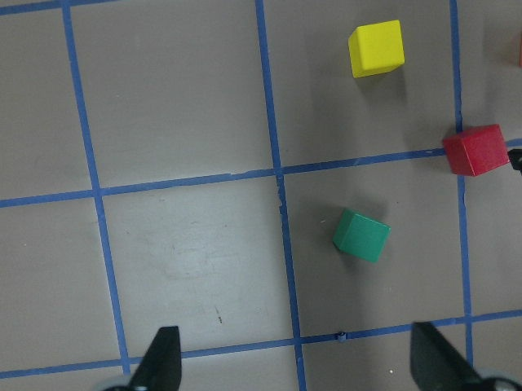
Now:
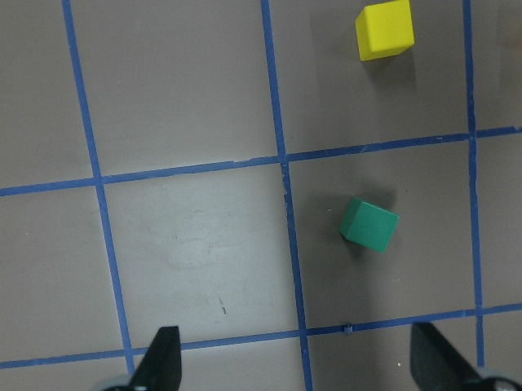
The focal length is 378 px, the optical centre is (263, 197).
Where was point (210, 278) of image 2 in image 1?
[207, 288]
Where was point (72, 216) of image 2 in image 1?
[70, 227]
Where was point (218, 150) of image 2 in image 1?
[215, 163]
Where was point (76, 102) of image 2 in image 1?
[76, 115]
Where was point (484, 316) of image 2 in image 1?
[473, 323]
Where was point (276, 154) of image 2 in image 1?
[271, 167]
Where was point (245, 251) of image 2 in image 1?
[241, 261]
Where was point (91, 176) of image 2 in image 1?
[90, 188]
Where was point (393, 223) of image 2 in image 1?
[385, 235]
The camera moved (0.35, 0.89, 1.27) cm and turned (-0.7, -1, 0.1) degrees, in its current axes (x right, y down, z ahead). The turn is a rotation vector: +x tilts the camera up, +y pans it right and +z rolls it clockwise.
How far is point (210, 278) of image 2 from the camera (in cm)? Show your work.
In image 1: (207, 288)
Lens distortion: small
Corrected for the turn = (207, 288) rotated by (0.7, 1, -0.1) degrees = (214, 283)
Disparity in y = 283 - 278 = 5 px, too small to triangulate
Depth by eye ≈ 50.5 cm
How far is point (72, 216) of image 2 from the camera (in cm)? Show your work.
In image 1: (70, 227)
Lens distortion: small
Corrected for the turn = (70, 227) rotated by (0.7, 1, -0.1) degrees = (78, 222)
Disparity in x = 78 - 72 = 6 px, too small to triangulate
Depth by eye ≈ 49.2 cm
